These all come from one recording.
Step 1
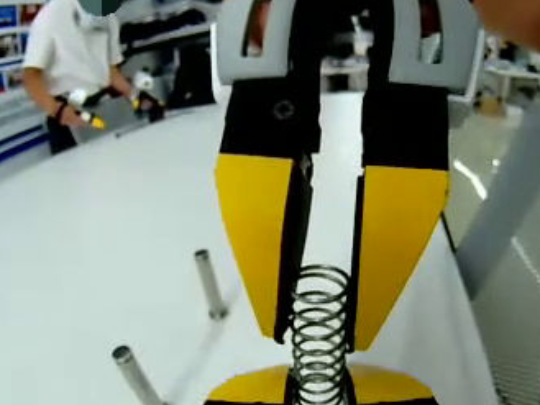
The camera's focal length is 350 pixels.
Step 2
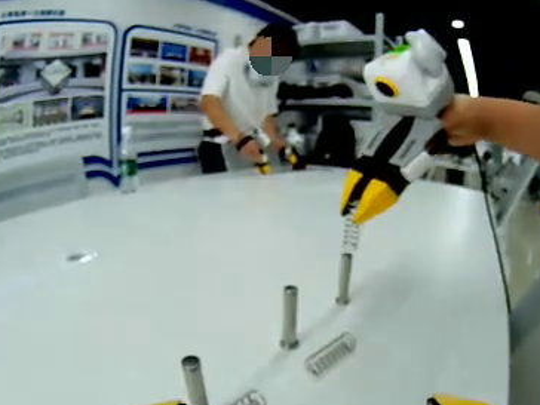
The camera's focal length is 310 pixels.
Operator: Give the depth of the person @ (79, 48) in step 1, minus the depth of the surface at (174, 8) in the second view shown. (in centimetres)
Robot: -104.9 centimetres
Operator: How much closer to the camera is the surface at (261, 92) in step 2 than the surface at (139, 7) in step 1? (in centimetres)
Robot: 116.8 centimetres
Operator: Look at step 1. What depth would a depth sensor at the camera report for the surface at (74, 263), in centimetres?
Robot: 36.3 centimetres
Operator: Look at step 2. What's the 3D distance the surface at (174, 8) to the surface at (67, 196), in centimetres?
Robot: 200.7 centimetres
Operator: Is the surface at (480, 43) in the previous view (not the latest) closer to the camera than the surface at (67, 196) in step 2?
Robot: yes
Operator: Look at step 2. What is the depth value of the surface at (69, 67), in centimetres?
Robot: 165.6 centimetres
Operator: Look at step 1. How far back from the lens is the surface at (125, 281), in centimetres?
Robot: 32.0 centimetres
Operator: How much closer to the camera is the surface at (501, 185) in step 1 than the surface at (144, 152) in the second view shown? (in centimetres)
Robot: 202.9 centimetres
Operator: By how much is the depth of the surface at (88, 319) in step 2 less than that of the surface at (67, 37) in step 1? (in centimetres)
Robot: 76.7 centimetres
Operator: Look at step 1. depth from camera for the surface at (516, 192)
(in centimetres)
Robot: 23.6 centimetres
